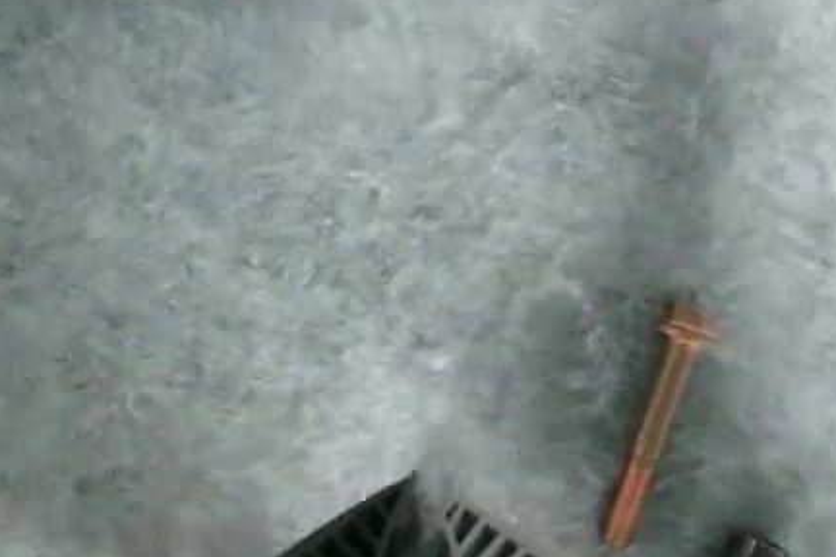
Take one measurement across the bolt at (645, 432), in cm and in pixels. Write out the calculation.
Physical size ~ 7.2 cm
Endpoints: (604, 535), (697, 306)
Apparent size = sqrt((697 - 604)**2 + (535 - 306)**2) = 247 px
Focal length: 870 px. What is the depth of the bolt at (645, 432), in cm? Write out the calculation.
Depth = focal length * physical size / apparent size = 870 * 7.2 / 247 = 25.4 cm
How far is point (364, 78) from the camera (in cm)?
24.5
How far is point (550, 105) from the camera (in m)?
0.247
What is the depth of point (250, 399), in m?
0.250
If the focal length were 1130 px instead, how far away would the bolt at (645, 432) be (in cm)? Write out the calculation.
Depth = focal length * physical size / apparent size = 1130 * 7.2 / 247 = 32.9 cm
